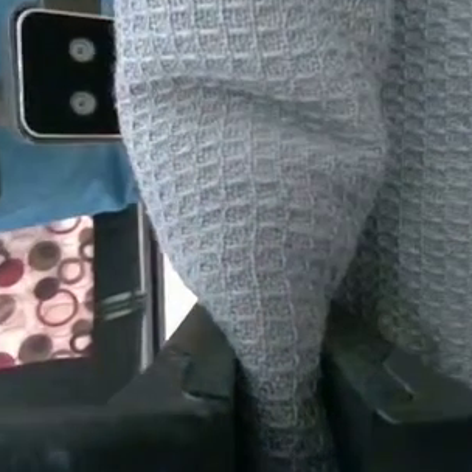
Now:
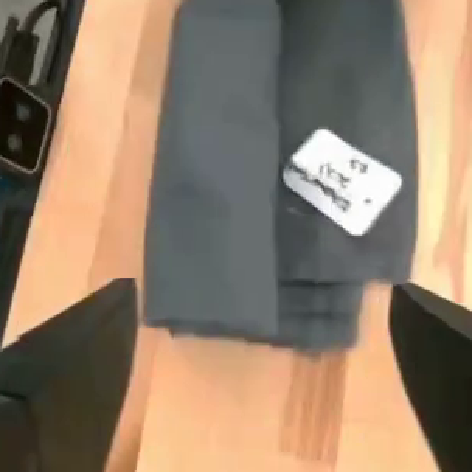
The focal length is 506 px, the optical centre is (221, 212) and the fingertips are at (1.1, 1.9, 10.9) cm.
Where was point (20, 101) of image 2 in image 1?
[78, 32]
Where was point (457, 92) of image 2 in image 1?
out of view
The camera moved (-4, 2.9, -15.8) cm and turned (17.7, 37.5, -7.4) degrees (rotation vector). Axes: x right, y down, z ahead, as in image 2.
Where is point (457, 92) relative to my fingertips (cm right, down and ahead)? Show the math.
In image 1: out of view, so can't triangulate
Depth ≈ 24.7 cm
Right of the camera = (x - centre x) × depth / focal length = (457 - 221) × 24.7 / 506 = 11.5 cm
Down from the camera = (y - centre y) × depth / focal length = (92 - 212) × 24.7 / 506 = -5.9 cm
Offset = (right, down, depth) - fingertips = (11.5, -5.9, 24.7) - (1.1, 1.9, 10.9) = (10.4, -7.8, 13.8) cm
If I closed now, would that point be between the fingertips? no
